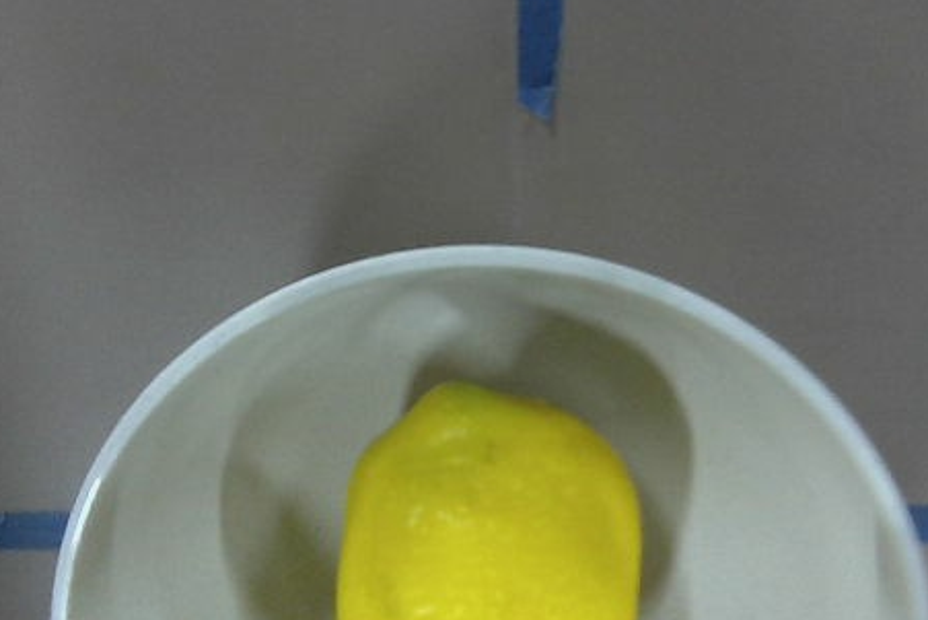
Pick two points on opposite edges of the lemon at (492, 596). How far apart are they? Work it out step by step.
Actual size ≈ 5.8 cm
Endpoints: (337, 587), (637, 606)
Apparent size = √((637 − 337)² + (606 − 587)²) = 301 px
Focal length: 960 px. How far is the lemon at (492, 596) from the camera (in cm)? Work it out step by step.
Depth = focal length × actual size / apparent size = 960 × 5.8 / 301 = 18.5 cm
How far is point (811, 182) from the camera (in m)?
0.210
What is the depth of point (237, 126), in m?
0.215
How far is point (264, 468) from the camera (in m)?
0.222
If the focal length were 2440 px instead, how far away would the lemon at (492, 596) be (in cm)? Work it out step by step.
Depth = focal length × actual size / apparent size = 2440 × 5.8 / 301 = 47.0 cm
